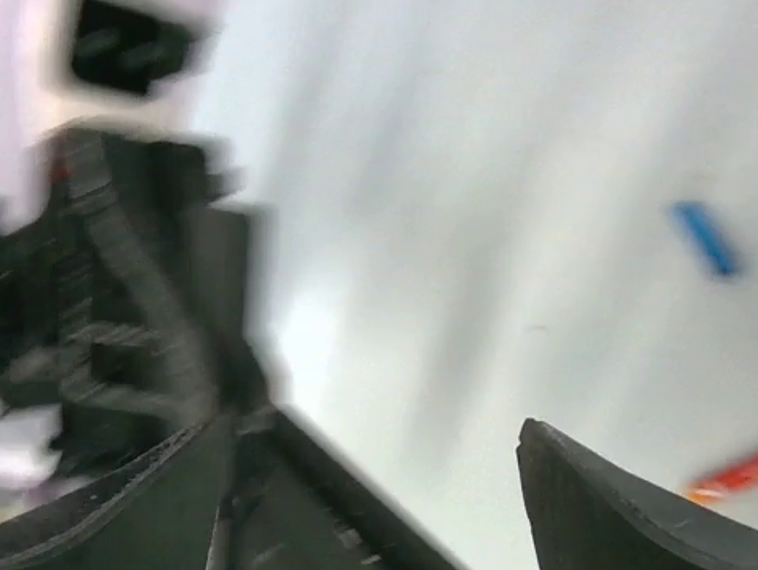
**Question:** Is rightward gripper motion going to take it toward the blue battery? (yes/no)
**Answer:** Yes

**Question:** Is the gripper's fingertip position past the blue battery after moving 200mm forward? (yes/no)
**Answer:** Yes

